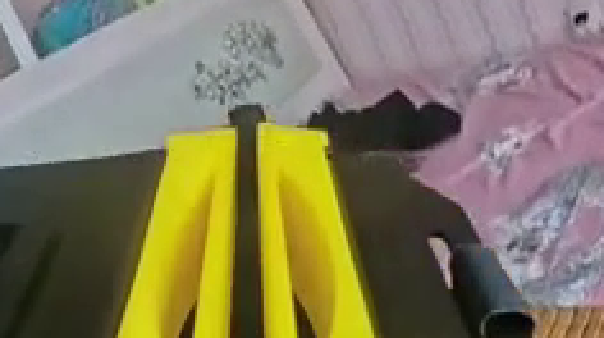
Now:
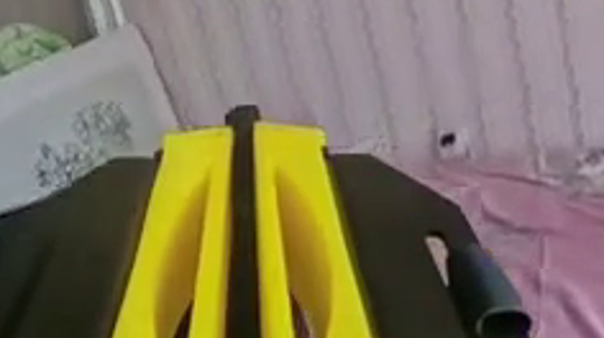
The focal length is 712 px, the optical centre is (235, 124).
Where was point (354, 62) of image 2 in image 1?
out of view
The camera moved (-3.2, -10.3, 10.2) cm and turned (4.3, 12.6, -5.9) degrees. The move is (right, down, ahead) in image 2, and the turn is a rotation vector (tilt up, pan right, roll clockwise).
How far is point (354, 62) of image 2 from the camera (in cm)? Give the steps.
Match in image 1: out of view, so can't triangulate
Depth by eye ~ 184.2 cm
